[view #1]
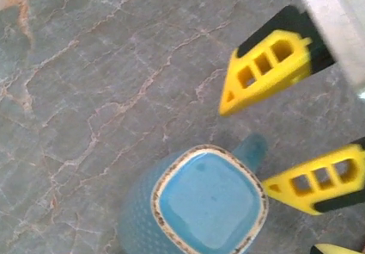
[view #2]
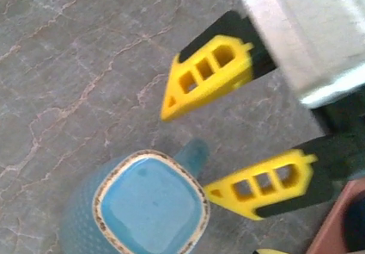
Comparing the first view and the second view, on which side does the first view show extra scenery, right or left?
left
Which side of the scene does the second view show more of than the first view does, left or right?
right
